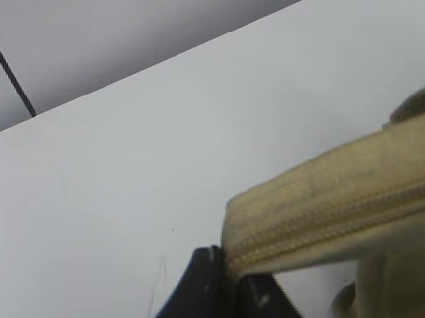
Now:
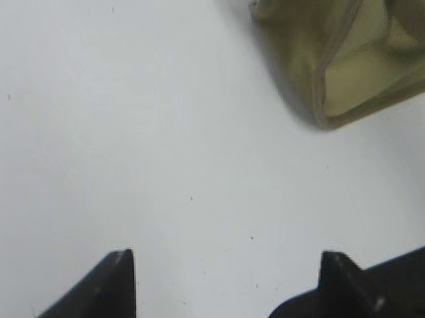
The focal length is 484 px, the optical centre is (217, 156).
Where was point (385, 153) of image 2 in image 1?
out of view
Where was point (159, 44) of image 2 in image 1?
out of view
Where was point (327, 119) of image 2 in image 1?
out of view
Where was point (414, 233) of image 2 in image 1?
out of view
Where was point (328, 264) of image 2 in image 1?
on the gripper
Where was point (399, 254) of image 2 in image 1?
out of view
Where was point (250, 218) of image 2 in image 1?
out of view
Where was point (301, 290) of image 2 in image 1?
out of view
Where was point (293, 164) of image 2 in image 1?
out of view
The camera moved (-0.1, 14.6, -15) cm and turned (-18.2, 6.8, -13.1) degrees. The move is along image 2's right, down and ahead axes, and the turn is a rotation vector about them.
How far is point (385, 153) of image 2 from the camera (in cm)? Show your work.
Match in image 1: out of view, so can't triangulate
Depth by eye ≈ 41.5 cm
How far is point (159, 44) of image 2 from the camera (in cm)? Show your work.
Match in image 1: out of view, so can't triangulate
Depth by eye ≈ 44.7 cm
